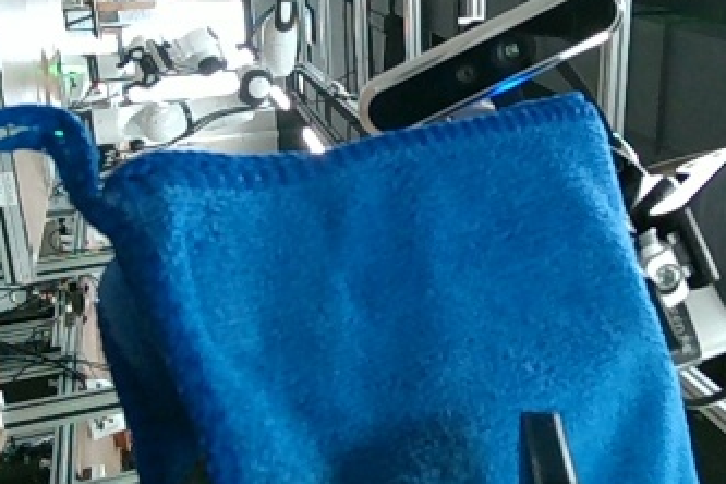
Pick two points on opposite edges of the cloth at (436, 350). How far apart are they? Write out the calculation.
Physical size ≈ 12.1 cm
Endpoints: (134, 436), (644, 291)
Size in the image = √((644 - 134)² + (436 - 291)²) = 530 px
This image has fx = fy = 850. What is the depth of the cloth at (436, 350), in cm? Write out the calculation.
Depth = focal length · physical size / size in the image = 850 · 12.1 / 530 = 19.4 cm
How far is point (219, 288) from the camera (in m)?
0.17
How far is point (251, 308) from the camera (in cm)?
17.2
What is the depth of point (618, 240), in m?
0.21
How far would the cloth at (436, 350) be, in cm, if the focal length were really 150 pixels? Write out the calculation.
Depth = focal length · physical size / size in the image = 150 · 12.1 / 530 = 3.4 cm
